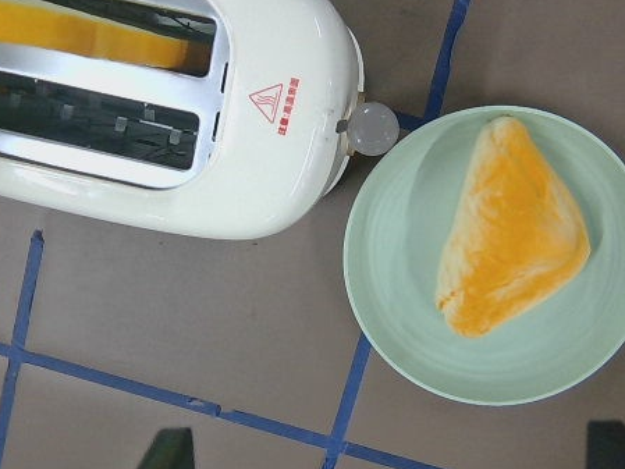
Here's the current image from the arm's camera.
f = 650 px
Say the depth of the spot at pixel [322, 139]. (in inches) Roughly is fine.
11 inches
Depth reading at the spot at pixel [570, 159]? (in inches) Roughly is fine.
16 inches
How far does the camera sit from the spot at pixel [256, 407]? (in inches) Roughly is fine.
19 inches
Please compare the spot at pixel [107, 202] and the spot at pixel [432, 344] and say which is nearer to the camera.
the spot at pixel [107, 202]
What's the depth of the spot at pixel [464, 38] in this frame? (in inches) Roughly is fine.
16 inches
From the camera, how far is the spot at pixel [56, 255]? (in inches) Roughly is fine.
19 inches
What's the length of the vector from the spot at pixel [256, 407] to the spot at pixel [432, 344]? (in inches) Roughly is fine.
5 inches
